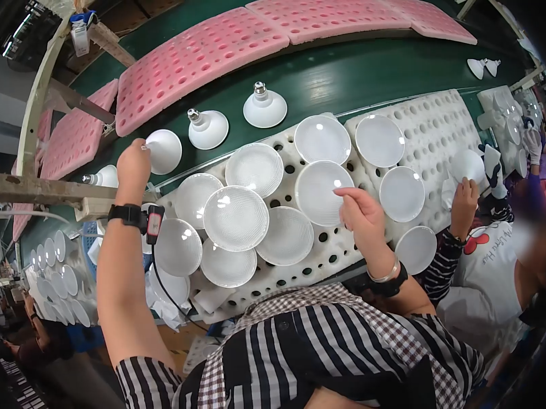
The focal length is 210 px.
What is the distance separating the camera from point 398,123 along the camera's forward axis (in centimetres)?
47.0

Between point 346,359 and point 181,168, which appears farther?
point 181,168

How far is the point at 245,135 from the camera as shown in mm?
531

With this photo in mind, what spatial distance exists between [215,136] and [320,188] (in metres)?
0.299

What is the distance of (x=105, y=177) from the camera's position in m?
0.500

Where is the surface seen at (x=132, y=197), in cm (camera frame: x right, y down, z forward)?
(-22.4, -1.2, 28.2)

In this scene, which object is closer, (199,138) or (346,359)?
(346,359)

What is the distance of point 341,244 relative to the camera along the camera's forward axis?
48.3 centimetres

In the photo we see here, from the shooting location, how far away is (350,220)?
31.3cm

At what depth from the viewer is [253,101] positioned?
0.474 meters

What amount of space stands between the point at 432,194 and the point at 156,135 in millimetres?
747

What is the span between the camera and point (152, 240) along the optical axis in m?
0.315

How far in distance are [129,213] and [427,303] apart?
553 millimetres

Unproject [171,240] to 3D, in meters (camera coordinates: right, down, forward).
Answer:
(-0.208, 0.076, 0.392)

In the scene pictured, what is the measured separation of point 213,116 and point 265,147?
7.51 inches

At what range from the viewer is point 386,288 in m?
0.316

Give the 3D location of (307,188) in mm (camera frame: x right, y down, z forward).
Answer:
(62, -29, 374)

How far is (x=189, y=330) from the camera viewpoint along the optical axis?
4.303 feet

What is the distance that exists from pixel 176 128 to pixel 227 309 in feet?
1.715

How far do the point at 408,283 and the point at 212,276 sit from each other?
384 mm
